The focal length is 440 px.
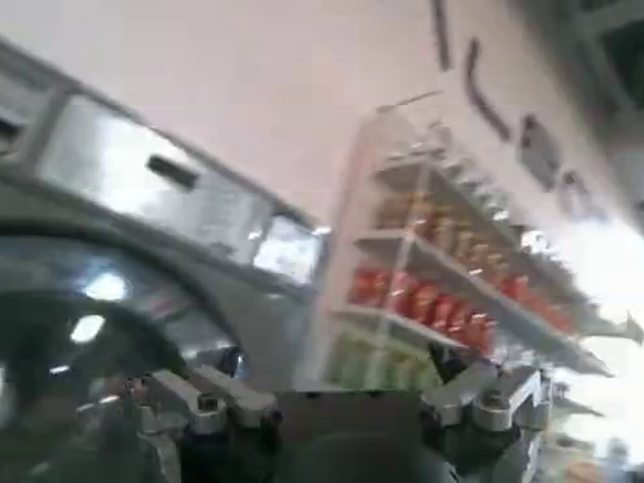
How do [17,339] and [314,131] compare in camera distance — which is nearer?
[17,339]

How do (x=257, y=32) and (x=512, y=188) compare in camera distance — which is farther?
(x=512, y=188)

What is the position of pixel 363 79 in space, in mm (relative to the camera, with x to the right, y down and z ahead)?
(194, -753, 2038)

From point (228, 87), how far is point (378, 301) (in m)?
0.977

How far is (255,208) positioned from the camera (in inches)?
25.68

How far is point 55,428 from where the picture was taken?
1.655 feet

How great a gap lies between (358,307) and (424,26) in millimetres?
1583

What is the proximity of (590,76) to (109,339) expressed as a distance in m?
4.529

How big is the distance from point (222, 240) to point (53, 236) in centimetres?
21.1

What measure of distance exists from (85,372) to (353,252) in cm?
144.9

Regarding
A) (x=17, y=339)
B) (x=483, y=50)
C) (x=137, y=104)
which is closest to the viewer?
(x=17, y=339)

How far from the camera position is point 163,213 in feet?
1.865

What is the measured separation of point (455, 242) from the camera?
6.490ft

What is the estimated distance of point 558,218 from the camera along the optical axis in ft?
11.309

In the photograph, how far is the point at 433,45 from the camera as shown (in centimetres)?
238.3

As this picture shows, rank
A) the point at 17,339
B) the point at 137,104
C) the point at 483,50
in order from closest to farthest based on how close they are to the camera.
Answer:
the point at 17,339 < the point at 137,104 < the point at 483,50

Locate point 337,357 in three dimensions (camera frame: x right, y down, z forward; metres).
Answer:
(0.063, 0.477, 1.779)

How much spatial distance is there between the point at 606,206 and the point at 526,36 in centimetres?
198.0

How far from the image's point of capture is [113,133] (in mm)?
529

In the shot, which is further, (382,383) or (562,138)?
(562,138)

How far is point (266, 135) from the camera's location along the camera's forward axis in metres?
1.700

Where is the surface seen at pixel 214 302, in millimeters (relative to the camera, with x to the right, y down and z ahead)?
(-155, 88, 619)

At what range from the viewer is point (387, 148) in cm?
198.2
